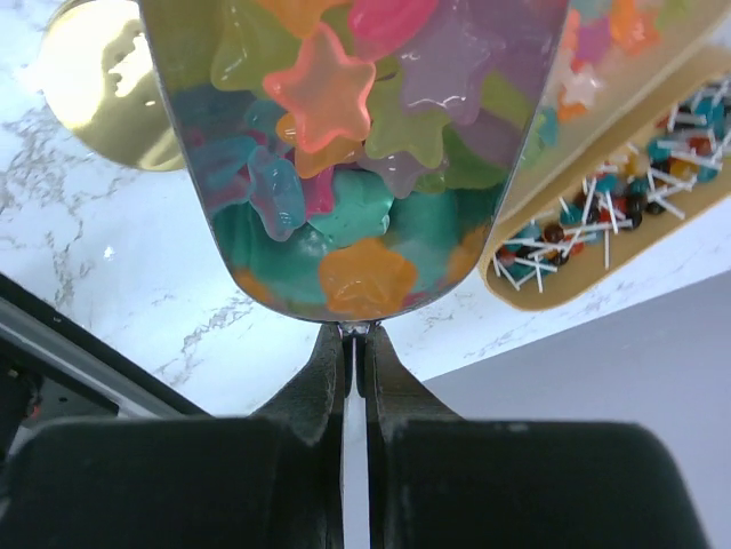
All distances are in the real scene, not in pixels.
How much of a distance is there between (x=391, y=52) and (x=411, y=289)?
0.06m

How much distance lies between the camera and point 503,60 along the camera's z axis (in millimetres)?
85

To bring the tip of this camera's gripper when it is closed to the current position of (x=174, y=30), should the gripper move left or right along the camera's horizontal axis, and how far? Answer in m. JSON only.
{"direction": "left", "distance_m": 0.032}

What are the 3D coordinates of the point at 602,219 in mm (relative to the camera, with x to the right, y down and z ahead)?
(168, -40, 313)

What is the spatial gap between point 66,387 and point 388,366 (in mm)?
357

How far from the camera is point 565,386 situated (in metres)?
0.47

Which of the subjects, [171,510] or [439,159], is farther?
[439,159]

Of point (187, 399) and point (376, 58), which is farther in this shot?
point (187, 399)

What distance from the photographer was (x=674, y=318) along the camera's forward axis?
0.47 meters

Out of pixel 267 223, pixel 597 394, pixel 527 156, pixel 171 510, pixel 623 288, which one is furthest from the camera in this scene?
pixel 597 394

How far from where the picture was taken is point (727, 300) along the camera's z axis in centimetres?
45.9

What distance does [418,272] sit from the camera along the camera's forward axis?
11.5 centimetres

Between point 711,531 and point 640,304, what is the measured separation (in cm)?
19.6

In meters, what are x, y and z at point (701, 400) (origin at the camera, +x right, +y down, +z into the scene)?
(0.320, 0.118, 0.417)

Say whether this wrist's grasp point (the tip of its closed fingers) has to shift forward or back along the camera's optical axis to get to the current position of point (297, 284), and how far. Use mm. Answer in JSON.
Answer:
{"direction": "back", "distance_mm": 34}

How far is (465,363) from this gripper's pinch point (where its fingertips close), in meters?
0.33

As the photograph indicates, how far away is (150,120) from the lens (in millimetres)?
219

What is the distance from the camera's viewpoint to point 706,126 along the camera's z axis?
0.872 feet

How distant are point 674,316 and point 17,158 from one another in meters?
0.57

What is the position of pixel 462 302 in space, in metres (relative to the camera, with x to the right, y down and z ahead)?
(0.084, 0.023, 0.383)

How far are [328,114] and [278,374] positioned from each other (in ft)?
1.15

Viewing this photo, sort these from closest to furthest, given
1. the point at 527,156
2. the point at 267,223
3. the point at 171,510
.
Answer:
the point at 171,510
the point at 267,223
the point at 527,156

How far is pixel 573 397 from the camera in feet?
1.51

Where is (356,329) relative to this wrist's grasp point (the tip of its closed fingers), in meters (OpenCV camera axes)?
(0.000, -0.005, -0.022)

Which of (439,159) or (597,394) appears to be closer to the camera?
(439,159)

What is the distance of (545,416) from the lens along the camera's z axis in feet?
1.51

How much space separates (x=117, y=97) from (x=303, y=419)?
0.659 feet
